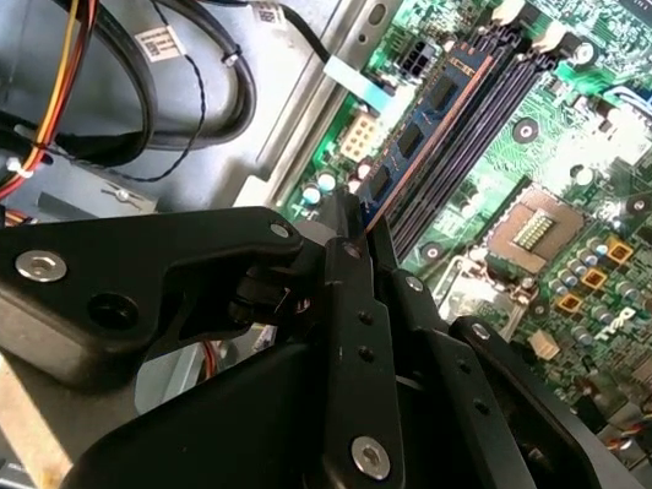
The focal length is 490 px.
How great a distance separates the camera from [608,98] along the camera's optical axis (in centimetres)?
21.2

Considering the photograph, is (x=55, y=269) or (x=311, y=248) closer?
(x=55, y=269)

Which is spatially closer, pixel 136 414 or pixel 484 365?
pixel 136 414

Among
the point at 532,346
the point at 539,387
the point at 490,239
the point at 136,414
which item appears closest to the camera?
the point at 136,414

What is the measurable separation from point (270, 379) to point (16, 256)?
41 millimetres

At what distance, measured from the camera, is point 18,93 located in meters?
0.229

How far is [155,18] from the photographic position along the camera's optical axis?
0.207 m

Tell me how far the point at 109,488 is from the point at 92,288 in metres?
0.028

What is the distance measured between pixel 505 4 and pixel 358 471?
18.5 cm

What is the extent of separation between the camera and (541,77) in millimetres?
209

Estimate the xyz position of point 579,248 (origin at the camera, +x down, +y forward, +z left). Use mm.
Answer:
(2, 253, -134)

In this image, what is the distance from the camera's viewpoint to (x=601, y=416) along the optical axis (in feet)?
0.931

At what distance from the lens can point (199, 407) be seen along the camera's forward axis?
2.63 inches

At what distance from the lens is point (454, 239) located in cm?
25.1

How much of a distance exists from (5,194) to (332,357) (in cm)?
16.9

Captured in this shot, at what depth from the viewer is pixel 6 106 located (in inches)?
9.12

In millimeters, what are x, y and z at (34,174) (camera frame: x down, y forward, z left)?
(-27, 188, 113)

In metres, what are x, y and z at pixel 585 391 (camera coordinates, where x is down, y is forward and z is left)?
(0.089, 0.290, -0.157)

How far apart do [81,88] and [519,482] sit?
0.775 ft

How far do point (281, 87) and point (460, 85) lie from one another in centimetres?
11.2

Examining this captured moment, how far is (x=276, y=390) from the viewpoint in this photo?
2.97 inches

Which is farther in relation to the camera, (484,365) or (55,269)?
(484,365)

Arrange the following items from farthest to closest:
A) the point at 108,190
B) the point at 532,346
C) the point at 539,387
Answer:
1. the point at 532,346
2. the point at 108,190
3. the point at 539,387
